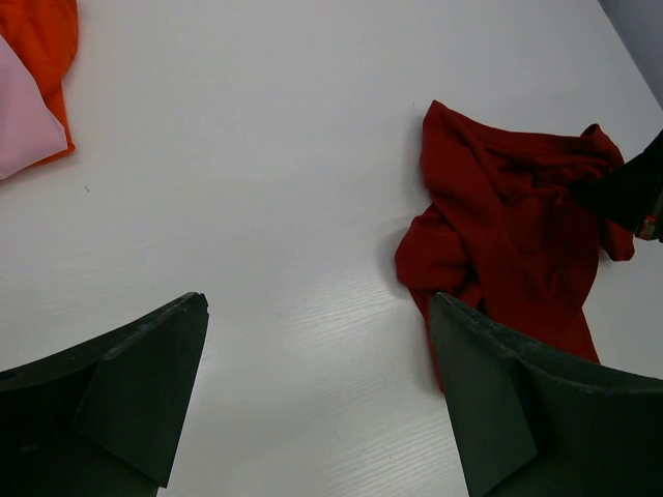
**From the camera, how far is the red shirt located at (508, 233)?**
40.6 cm.

**please estimate depth for the spot at (569, 402)**
6.1 cm.

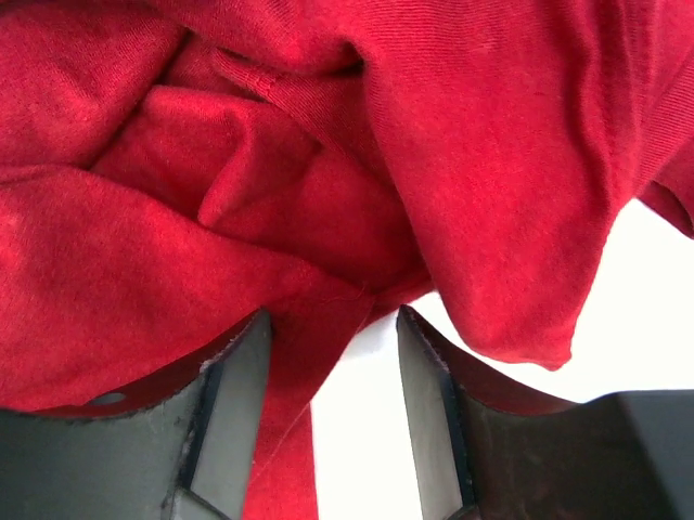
**From the camera, how far is the red cloth located at (304, 163)?**
12.9 cm.

**please estimate depth for the spot at (653, 133)**
10.5 cm.

